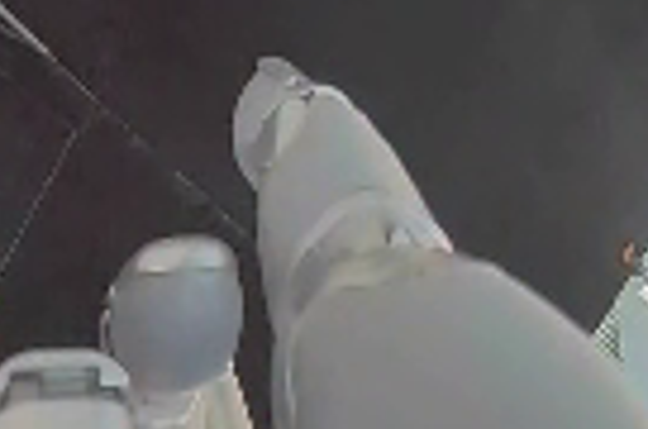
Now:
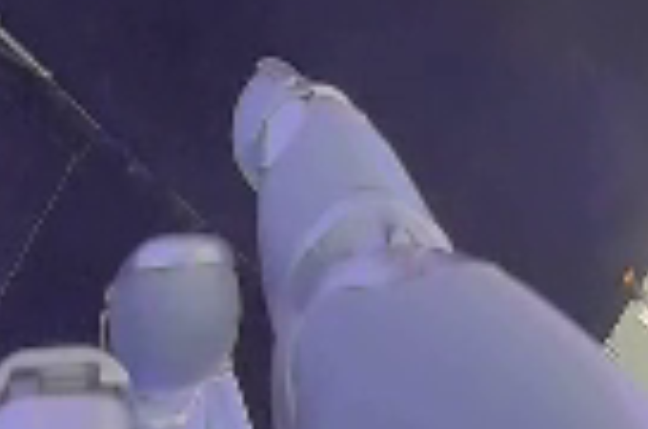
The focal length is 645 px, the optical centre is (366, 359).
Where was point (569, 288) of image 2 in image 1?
[568, 270]
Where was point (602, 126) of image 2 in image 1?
[603, 101]
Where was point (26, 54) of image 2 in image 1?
[24, 30]
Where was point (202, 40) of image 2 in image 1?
[201, 15]
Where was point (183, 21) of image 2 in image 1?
out of view
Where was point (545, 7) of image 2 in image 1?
out of view
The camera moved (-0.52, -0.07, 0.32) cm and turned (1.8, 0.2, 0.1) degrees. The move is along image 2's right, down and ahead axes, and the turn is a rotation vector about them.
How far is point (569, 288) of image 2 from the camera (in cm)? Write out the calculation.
Same point in image 1: (568, 270)
Lens distortion: too large to triangulate
Depth ~ 119.3 cm
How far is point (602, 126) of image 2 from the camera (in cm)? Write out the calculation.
Same point in image 1: (603, 101)
Lens distortion: too large to triangulate
Depth ~ 108.6 cm
